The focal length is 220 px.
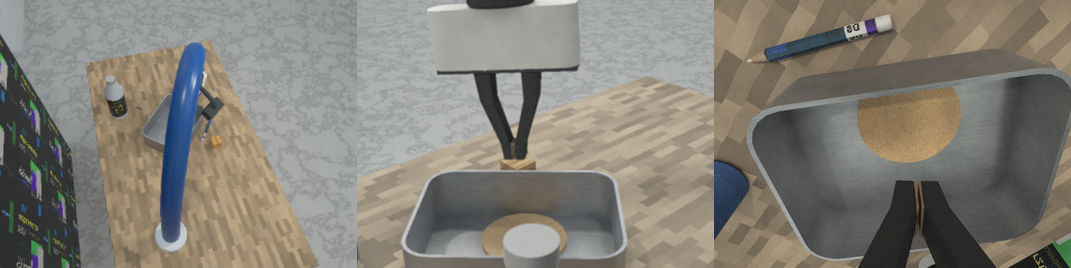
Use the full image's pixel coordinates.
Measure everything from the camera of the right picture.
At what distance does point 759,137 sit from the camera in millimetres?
142

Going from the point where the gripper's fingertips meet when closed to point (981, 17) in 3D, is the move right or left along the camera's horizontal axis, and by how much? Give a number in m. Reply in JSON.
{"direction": "right", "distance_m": 0.052}

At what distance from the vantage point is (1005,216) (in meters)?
0.210

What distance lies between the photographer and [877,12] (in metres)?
0.155

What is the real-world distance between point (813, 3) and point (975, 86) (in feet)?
0.445

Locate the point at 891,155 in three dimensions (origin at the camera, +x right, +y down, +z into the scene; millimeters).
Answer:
(-1, 21, 209)

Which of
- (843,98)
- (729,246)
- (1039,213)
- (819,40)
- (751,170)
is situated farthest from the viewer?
(729,246)

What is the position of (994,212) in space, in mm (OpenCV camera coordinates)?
(99, 77, 217)

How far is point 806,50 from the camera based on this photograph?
0.160 m

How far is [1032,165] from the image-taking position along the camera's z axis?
0.181m

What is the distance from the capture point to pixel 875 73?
0.154m

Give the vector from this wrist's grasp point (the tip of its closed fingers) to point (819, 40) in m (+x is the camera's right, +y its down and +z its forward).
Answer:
(-0.062, -0.095, 0.045)

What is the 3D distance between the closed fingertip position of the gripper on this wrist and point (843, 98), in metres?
0.064

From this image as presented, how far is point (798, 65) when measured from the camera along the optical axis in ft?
0.560

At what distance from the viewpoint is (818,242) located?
0.662 feet

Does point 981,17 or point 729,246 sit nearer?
point 981,17

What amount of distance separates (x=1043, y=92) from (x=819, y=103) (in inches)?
5.91

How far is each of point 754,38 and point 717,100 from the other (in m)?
0.064

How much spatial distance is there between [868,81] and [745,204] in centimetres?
20.9

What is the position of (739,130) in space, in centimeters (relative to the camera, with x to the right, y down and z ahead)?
(-13.6, -0.3, 19.7)

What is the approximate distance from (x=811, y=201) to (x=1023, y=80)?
211 mm

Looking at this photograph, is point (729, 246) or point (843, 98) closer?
point (843, 98)

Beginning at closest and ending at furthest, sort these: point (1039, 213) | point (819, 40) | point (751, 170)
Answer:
point (819, 40)
point (1039, 213)
point (751, 170)

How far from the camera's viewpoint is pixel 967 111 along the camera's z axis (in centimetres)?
19.4

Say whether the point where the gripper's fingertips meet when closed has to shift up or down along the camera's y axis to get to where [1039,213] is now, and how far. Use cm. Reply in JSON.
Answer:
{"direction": "down", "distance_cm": 3.5}

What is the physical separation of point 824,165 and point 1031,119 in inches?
7.27
